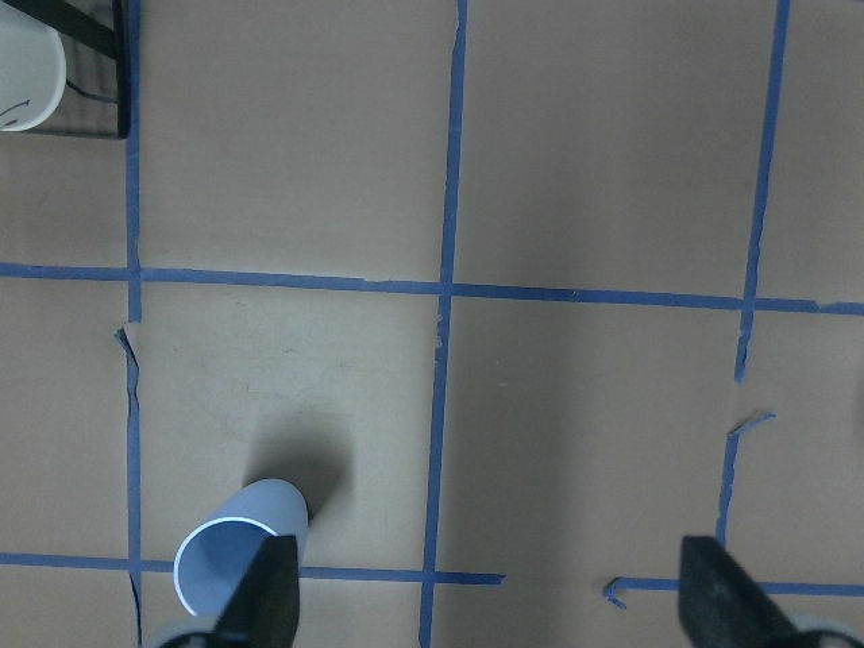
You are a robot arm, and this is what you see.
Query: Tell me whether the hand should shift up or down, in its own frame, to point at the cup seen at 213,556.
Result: The gripper should go down.
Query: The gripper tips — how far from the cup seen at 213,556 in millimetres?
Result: It measures 346 mm.
